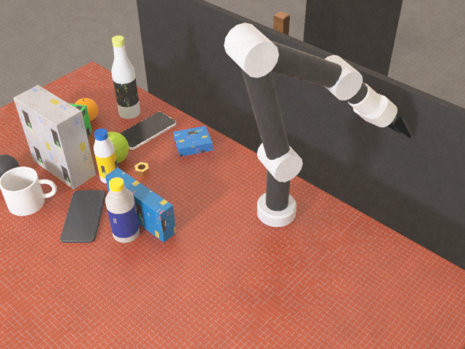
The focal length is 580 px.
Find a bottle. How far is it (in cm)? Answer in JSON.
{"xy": [124, 81], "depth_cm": 151.7}
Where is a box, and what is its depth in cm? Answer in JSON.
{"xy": [56, 136], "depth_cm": 129.3}
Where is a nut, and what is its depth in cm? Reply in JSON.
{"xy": [142, 169], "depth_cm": 141.9}
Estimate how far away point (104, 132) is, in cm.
133.0
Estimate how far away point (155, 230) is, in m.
1.26
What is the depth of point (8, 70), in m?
3.50
